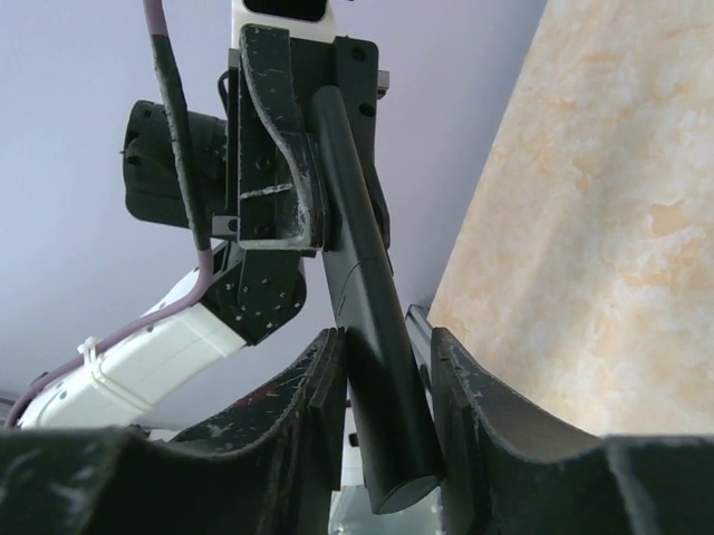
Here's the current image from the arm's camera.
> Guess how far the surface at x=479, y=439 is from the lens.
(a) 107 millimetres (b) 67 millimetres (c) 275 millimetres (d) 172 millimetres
b
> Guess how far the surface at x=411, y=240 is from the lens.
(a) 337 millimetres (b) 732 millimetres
b
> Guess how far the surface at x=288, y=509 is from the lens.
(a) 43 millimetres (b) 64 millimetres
b
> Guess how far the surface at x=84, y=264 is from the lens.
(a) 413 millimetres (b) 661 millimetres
b
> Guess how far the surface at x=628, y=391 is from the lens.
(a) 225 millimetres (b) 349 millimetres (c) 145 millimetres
b
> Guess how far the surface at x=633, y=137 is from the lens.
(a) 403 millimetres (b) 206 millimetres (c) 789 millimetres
a
